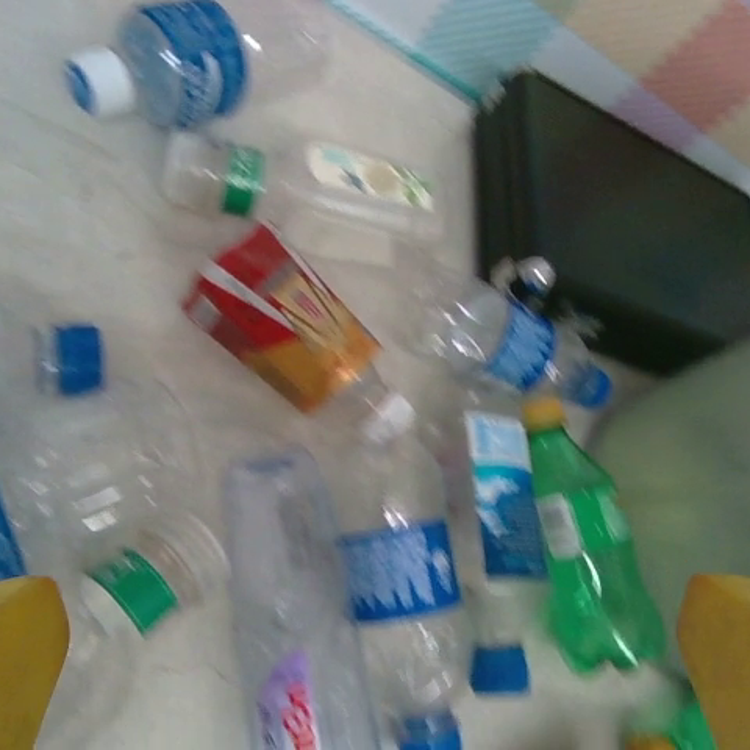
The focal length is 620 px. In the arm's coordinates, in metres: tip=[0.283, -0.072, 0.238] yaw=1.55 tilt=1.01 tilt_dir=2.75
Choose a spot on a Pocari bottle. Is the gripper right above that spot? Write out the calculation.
Pocari bottle: pixel (185, 61)
Going straight down, the gripper lands at: (115, 649)
Error right in the image ≈ -0.023 m, ignoring height (the point only appears right of the landing spot because of the viewpoint)
Error up in the image ≈ 0.284 m
Image right, in the arm's axes = (cos(yaw), sin(yaw)) = (cos(1.55), sin(1.55)) = (0.021, 1.000)
Image up, in the arm's axes = (-sin(yaw), cos(yaw)) = (-1.000, 0.021)
Move = error right × image right + error up × image up = -0.023 × (0.021, 1.000) + 0.284 × (-1.000, 0.021) = (-0.284, -0.017) m
New position = tip + move = (0.283, -0.072) + (-0.284, -0.017) = (-0.001, -0.089) m
Distance to move = √((-0.284)² + (-0.017)²) = 0.285 m
Lined up (within 0.02 m)? 0.285 ≥ 0.02, so no
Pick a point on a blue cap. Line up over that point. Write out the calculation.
Blue cap: pixel (497, 664)
Going straight down, the gripper lands at: (115, 649)
Error right in the image ≈ 0.177 m
Error up in the image ≈ -0.005 m
Image right, in the arm's axes = (cos(yaw), sin(yaw)) = (cos(1.55), sin(1.55)) = (0.021, 1.000)
Image up, in the arm's axes = (-sin(yaw), cos(yaw)) = (-1.000, 0.021)
Move = error right × image right + error up × image up = 0.177 × (0.021, 1.000) + (-0.005) × (-1.000, 0.021) = (0.009, 0.177) m
New position = tip + move = (0.283, -0.072) + (0.009, 0.177) = (0.292, 0.105) m
Distance to move = √(0.009² + 0.177²) = 0.177 m
Lined up to begin with (within 0.02 m)? 0.177 ≥ 0.02, so no
